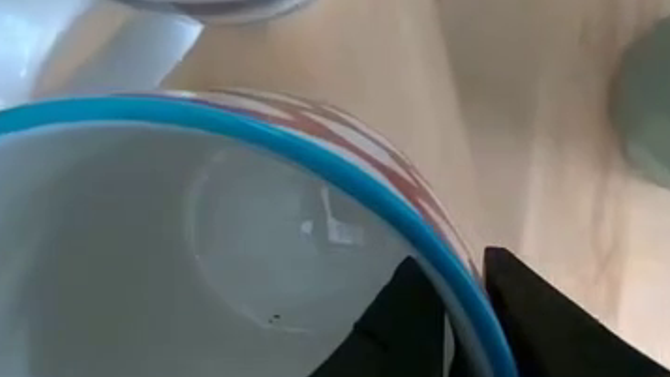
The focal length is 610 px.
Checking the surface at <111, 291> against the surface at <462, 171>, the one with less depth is the surface at <111, 291>.
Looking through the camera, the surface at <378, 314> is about 3 in away.
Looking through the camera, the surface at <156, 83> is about 7 in away.
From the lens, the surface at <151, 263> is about 6 in away.
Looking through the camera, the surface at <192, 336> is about 6 in away.
